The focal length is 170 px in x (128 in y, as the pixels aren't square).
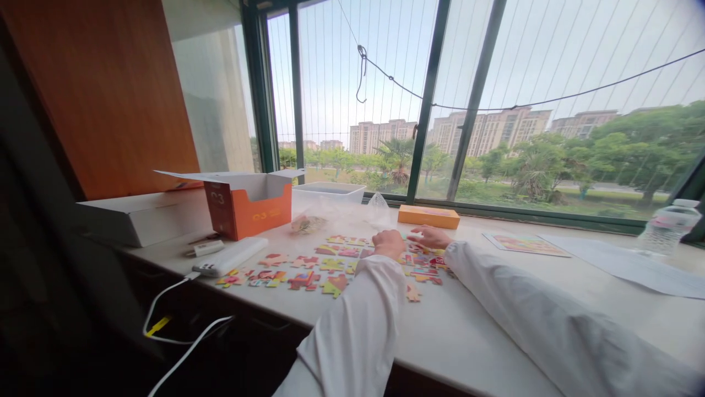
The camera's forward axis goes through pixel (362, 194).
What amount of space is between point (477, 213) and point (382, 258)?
0.756 metres

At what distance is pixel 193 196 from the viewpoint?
0.637m

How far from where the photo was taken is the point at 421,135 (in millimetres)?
779

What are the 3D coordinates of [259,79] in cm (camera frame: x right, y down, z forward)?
(-54.7, -81.7, 93.0)

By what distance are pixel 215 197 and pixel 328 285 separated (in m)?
0.435

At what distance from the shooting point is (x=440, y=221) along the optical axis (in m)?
0.660

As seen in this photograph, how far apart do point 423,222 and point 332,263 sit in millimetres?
414

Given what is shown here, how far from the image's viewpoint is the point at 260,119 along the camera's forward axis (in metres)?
1.024

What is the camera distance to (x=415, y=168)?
0.830 m

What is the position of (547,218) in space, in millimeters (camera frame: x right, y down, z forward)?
(849, 141, 795)

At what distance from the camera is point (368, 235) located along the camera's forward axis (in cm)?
58.1

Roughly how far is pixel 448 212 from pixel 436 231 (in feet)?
0.923

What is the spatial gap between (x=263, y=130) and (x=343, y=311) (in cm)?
123.6

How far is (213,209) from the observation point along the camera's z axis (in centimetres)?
51.3

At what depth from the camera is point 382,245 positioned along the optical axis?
39.4 centimetres

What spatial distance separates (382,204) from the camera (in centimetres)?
77.0

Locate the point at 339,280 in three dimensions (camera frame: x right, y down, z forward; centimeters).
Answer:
(-4.6, 23.2, 36.0)
